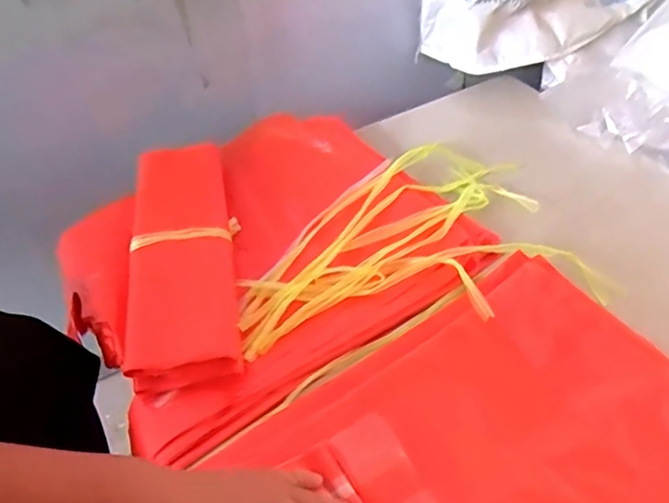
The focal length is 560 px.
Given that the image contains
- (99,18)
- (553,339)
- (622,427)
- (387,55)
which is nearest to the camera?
(622,427)

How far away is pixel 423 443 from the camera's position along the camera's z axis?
51.4 cm

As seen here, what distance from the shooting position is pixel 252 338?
23.95 inches

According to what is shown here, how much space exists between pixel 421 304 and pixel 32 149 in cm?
76.6

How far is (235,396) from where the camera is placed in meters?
0.564

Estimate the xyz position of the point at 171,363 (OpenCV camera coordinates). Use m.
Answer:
(-0.163, 0.112, 0.563)

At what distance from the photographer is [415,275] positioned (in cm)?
66.2

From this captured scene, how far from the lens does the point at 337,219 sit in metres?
0.720

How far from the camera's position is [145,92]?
881mm

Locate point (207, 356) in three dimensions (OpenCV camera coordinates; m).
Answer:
(-0.129, 0.106, 0.569)

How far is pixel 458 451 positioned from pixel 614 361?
0.184 meters

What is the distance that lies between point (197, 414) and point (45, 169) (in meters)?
0.703

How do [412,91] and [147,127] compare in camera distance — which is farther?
[412,91]

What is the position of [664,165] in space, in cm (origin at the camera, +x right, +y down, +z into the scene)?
(48.3, -12.6, 82.2)

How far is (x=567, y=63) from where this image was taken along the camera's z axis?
965mm

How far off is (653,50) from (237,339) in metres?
0.749

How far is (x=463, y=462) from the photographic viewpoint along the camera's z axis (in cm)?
50.3

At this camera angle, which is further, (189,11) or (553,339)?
(189,11)

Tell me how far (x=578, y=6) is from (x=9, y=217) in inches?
44.11

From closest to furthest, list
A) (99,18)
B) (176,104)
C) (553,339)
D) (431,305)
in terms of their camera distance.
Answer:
1. (553,339)
2. (431,305)
3. (99,18)
4. (176,104)

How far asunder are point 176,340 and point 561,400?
15.11 inches

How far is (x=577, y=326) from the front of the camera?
57.3 centimetres

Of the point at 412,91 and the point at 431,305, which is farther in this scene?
the point at 412,91
